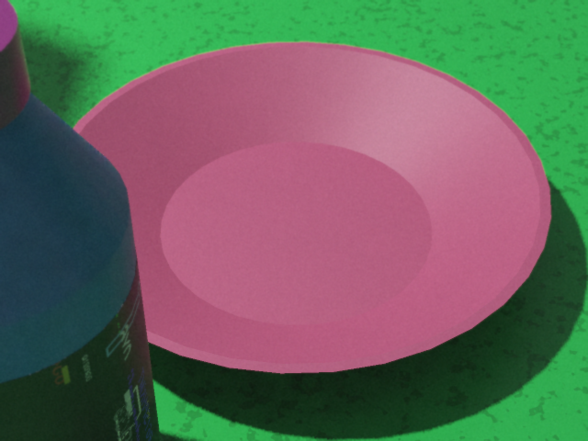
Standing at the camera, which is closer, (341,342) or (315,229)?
(341,342)

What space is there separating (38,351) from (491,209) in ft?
0.556

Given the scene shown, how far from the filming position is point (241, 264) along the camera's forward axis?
32.2 centimetres

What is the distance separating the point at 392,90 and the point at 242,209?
6.7 cm

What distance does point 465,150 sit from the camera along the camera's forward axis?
13.62 inches

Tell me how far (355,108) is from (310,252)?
0.063m

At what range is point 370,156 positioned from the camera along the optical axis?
359mm

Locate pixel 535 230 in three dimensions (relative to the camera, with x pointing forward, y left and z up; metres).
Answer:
(0.308, -0.066, -0.003)

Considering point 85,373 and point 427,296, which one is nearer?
point 85,373

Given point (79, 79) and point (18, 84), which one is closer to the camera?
point (18, 84)

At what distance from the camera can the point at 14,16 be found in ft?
0.594

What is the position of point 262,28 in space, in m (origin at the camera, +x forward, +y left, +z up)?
(0.423, 0.012, 0.072)

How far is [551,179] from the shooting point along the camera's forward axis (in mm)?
357

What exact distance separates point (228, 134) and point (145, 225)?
4.9 cm

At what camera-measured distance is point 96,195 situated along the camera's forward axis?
198 mm

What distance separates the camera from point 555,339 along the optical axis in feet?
1.005

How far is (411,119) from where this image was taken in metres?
0.360
